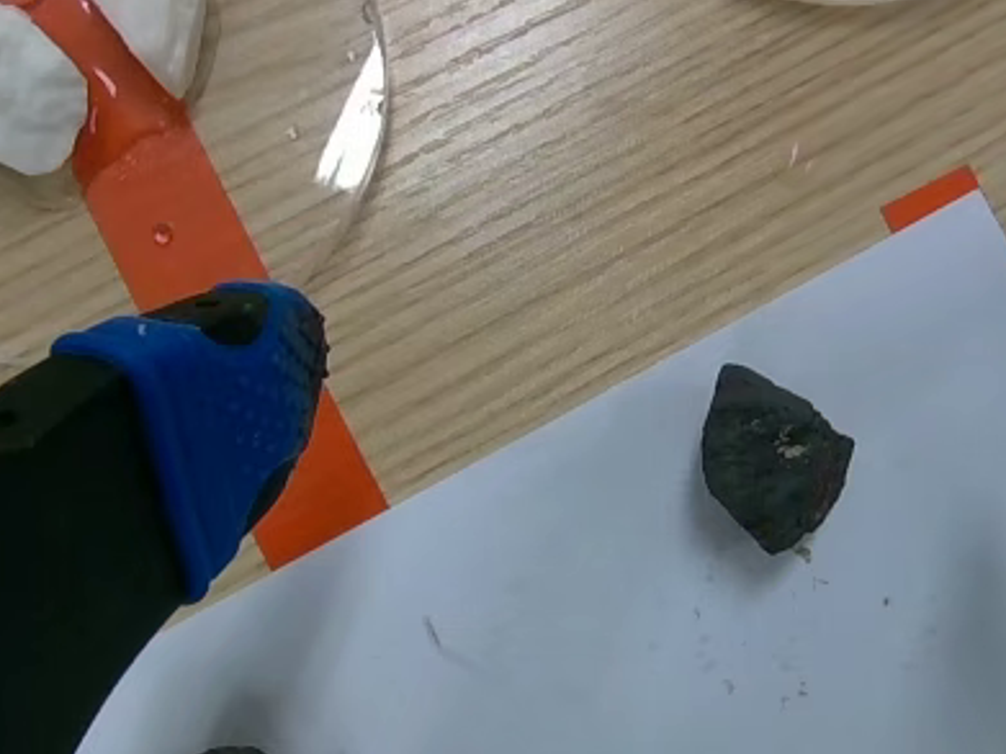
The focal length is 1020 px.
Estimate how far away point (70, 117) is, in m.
0.153
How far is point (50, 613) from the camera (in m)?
0.077
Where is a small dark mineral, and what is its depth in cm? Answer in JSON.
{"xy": [775, 459], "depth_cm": 15.3}
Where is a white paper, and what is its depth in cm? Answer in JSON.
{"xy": [994, 708], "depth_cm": 16.6}
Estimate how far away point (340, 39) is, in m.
0.171
